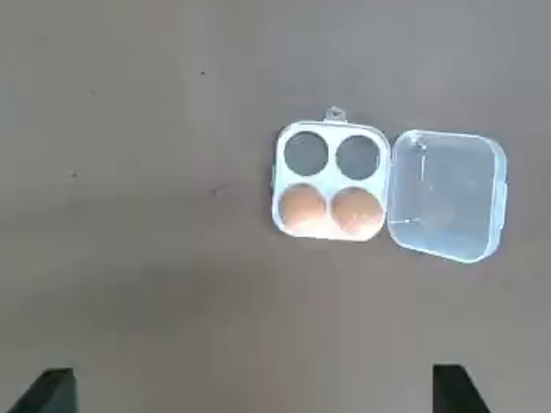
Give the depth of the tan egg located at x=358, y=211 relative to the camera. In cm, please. Depth: 52.6 centimetres.
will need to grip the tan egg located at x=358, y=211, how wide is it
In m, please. Looks like 0.048 metres.
